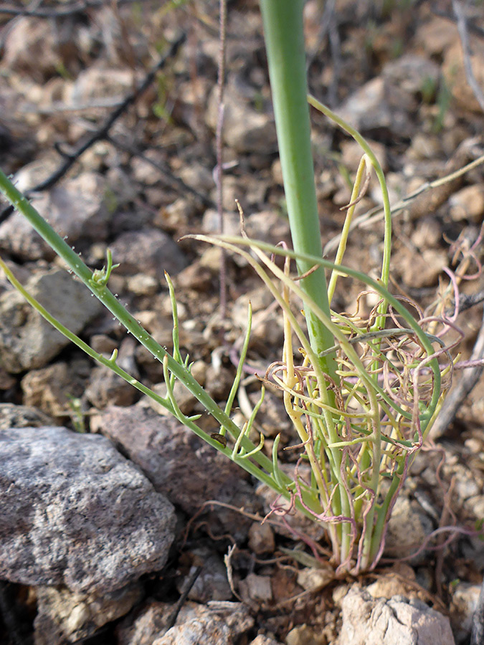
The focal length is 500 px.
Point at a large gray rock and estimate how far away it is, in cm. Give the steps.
Location: (188, 478)
Edges: (107, 408), (249, 522)
Size in pixels = √((249 - 107)² + (522 - 408)²) = 182 px
Real size ≈ 4.6 cm
Depth = focal length × real size / size in pixels = 500 × 4.6 / 182 = 12.6 cm
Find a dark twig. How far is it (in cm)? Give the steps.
Location: (164, 171)
Edges: (108, 135), (216, 207)
Size in pixels = √((216 - 108)² + (207 - 135)²) = 130 px
Real size ≈ 5.2 cm
Depth = focal length × real size / size in pixels = 500 × 5.2 / 130 = 20.0 cm
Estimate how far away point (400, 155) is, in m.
0.219
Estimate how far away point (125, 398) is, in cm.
14.7
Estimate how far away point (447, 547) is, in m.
0.126
